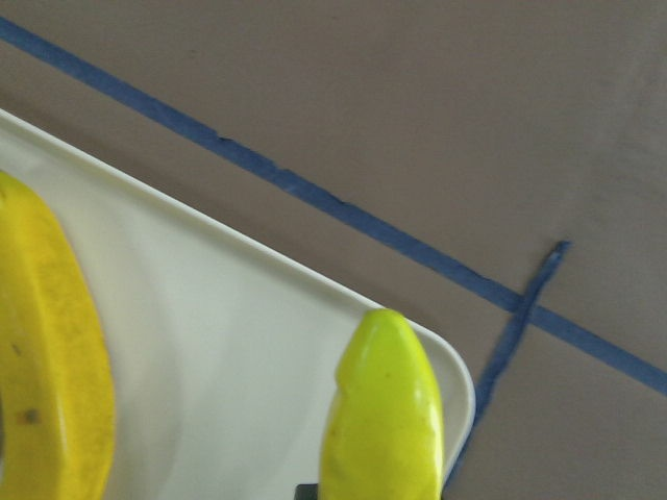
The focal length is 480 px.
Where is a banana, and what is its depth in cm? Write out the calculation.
Location: (383, 445)
Endpoints: (331, 404), (440, 404)
Apparent span = 440 − 331 = 109 px
Actual span ≈ 2.8 cm
Depth = focal length × actual span ÷ apparent span = 480 × 2.8 ÷ 109 = 12.3 cm
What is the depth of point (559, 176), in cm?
23.6
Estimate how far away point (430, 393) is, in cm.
12.3
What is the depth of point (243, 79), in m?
0.235
